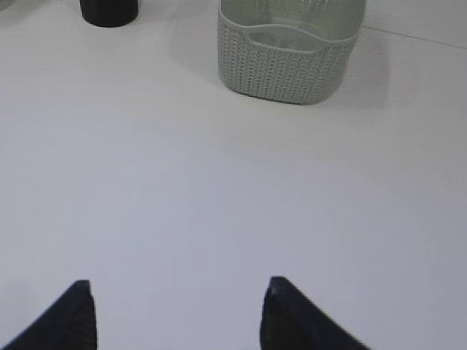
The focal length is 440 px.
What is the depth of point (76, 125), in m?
0.481
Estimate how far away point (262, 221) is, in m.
0.406
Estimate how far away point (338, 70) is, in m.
0.474
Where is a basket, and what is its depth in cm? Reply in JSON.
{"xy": [289, 48], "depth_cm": 45.4}
